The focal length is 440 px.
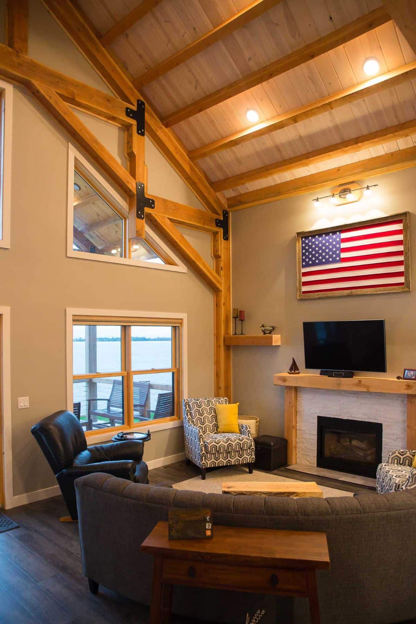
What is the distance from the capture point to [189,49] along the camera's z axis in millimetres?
5074

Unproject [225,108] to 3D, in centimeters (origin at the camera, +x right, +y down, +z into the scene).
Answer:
(23, -264, 576)

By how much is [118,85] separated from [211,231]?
2.39m

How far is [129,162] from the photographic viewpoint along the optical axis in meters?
5.75

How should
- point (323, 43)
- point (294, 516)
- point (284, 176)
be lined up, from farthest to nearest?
point (284, 176)
point (323, 43)
point (294, 516)

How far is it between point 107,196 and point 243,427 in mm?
3414

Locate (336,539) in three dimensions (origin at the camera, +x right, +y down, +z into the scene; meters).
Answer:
(0.67, 1.19, 2.32)

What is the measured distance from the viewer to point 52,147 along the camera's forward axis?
4.88m

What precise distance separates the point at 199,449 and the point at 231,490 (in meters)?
2.40

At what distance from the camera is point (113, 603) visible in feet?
9.08

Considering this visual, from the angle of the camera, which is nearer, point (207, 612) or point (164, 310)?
point (207, 612)

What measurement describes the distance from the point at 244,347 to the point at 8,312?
3.56 m

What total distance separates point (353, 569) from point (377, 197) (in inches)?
175

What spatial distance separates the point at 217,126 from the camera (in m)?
6.03

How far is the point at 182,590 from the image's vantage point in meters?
2.50

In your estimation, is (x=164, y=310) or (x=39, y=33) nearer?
(x=39, y=33)

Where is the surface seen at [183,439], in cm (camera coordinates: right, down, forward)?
(-34, 180, 626)

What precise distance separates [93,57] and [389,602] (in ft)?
19.7

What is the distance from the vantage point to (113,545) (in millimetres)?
2680

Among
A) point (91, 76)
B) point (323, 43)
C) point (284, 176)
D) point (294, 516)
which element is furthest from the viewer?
point (284, 176)

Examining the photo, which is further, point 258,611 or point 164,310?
point 164,310

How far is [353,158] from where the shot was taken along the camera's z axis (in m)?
5.69

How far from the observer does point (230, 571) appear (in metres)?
2.12
